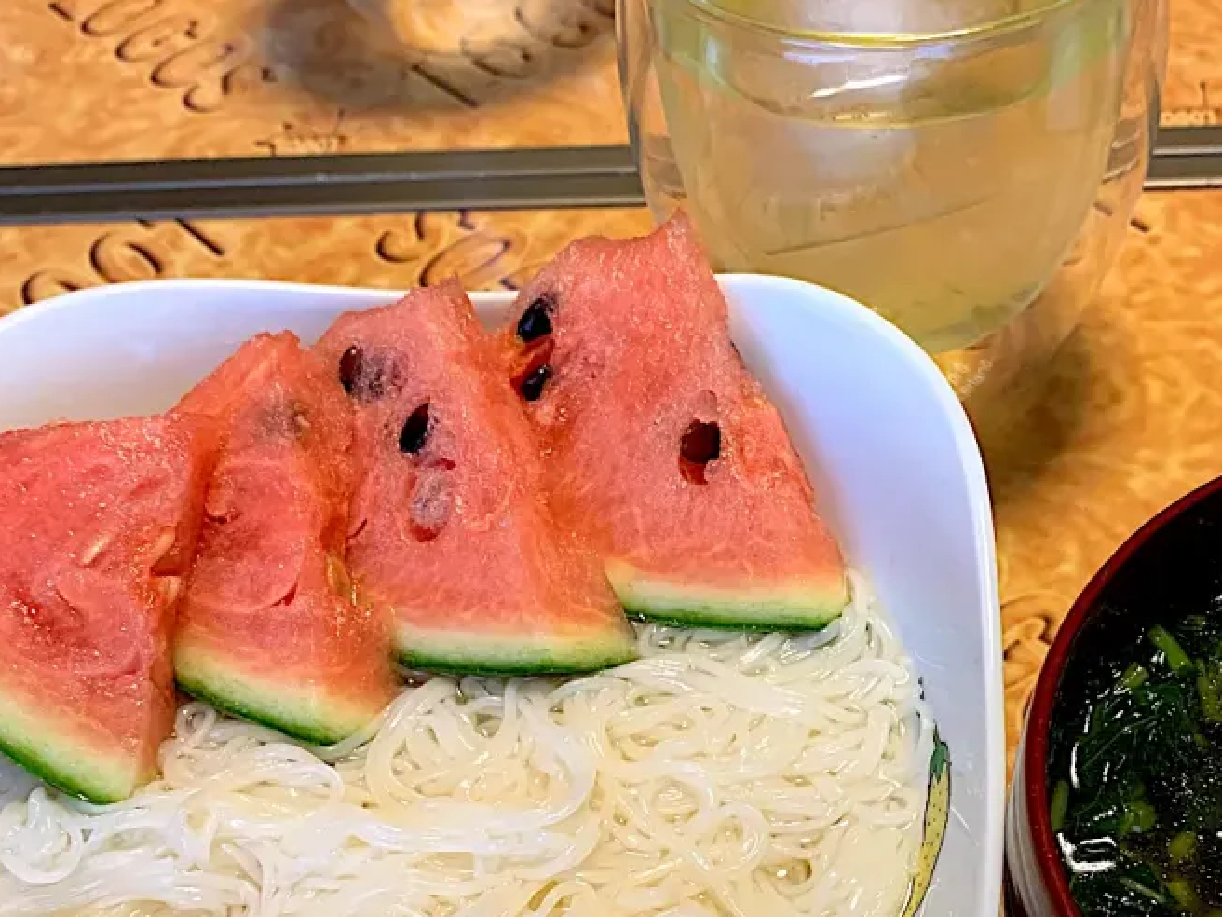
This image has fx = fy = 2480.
Quick one: depth of the watermelon slice at (671,437)? Report lengths in cm. Roughly is fine. The watermelon slice at (671,437) sits about 37 cm away.
Pick the nearer of the surface at (811,727) and the surface at (19,179). It's the surface at (811,727).
In the actual world, the surface at (811,727) is how far from the watermelon slice at (671,437)? Report lengths in cm. Roughly is fine. approx 5 cm
What's the z-distance of the surface at (613,817) from the camera? Report lengths in cm. Roughly is fine. Roughly 35 cm from the viewpoint.
Is the surface at (252,315) out past 30 cm from the camera? Answer yes or no. yes
